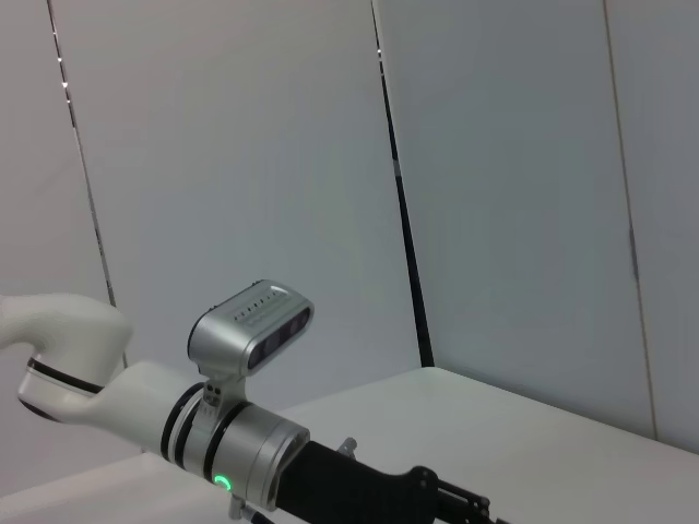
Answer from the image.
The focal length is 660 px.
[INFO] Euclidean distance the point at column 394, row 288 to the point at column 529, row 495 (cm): 42
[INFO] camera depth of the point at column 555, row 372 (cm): 75
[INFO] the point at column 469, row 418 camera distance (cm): 76
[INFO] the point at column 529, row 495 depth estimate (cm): 57
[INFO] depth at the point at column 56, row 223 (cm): 75
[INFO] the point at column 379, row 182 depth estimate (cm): 92
